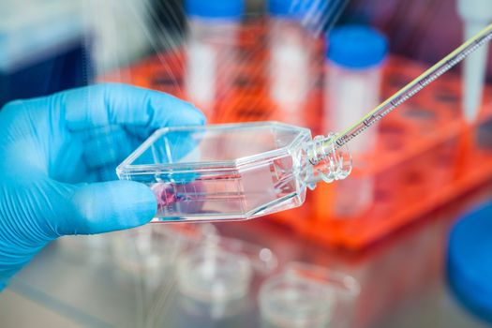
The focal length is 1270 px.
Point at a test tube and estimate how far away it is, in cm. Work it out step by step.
Position in the image: (354, 102)
Opposite edges: (352, 215), (354, 25)
Size in pixels = √((354 - 352)² + (215 - 25)²) = 190 px
Real size ≈ 10.4 cm
Distance = focal length × real size / size in pixels = 1270 × 10.4 / 190 = 69.5 cm
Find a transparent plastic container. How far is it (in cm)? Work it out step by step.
Position in the image: (232, 169)
Opposite edges: (118, 176), (350, 161)
Size in pixels = √((350 - 118)² + (176 - 161)²) = 232 px
Real size ≈ 9.7 cm
Distance = focal length × real size / size in pixels = 1270 × 9.7 / 232 = 53.1 cm
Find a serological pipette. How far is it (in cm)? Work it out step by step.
Position in the image: (403, 95)
Opposite edges: (311, 160), (491, 31)
Size in pixels = √((491 - 311)² + (160 - 31)²) = 221 px
Real size ≈ 9.0 cm
Distance = focal length × real size / size in pixels = 1270 × 9.0 / 221 = 51.7 cm
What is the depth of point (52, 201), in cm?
53.0
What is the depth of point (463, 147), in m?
0.752
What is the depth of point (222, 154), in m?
0.574
